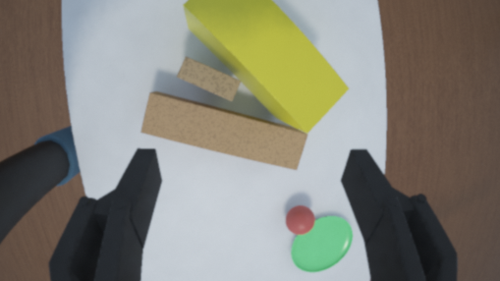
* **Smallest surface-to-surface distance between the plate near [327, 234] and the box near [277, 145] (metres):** 0.135
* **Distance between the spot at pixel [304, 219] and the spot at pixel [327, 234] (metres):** 0.112
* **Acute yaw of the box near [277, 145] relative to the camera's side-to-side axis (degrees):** 16
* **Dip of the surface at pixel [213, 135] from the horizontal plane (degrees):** 0
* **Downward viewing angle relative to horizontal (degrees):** 74
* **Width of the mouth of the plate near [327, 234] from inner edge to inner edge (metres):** 0.130
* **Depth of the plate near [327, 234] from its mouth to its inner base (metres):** 0.008
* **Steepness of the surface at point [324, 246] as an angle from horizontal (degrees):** 0
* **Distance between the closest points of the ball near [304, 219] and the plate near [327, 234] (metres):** 0.009
